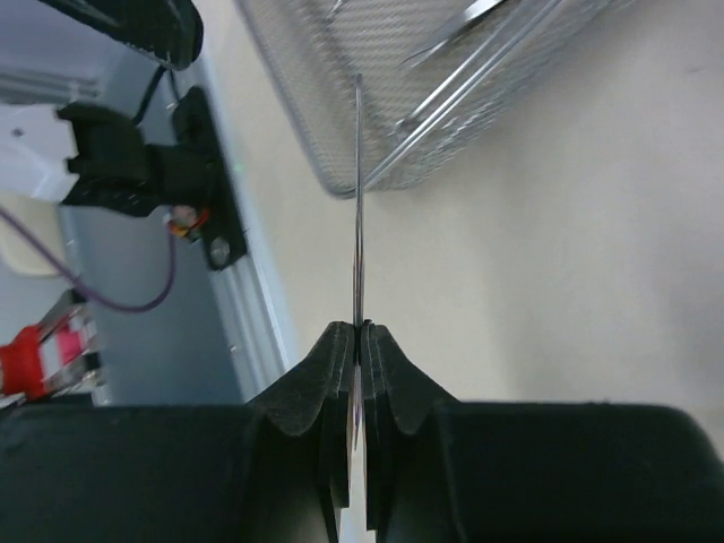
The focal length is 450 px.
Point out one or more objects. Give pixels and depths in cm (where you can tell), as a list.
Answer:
- thin instrument (356, 204)
- wire-mesh tray (296, 101)
- instruments (453, 28): 28.4 cm

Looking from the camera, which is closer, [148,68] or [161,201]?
[161,201]

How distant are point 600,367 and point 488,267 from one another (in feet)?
0.277

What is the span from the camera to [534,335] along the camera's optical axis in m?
0.265

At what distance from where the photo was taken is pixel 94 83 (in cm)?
68.0

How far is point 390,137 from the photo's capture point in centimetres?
32.3

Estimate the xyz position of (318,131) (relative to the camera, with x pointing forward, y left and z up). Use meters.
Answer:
(0.316, 0.029, 0.098)

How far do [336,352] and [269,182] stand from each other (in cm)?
34.0

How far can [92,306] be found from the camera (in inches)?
30.90

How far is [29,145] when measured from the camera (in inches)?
13.54

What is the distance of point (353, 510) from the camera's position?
377 millimetres

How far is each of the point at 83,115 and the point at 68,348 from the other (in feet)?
2.129

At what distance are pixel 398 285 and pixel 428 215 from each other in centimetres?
5.7

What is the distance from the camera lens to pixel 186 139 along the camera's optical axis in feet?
1.658

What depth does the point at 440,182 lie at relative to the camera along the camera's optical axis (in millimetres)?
300

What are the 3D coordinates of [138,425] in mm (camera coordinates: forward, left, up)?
(31, 15, -11)

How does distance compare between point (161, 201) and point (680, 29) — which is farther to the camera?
point (161, 201)

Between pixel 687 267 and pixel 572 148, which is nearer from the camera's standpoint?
pixel 687 267
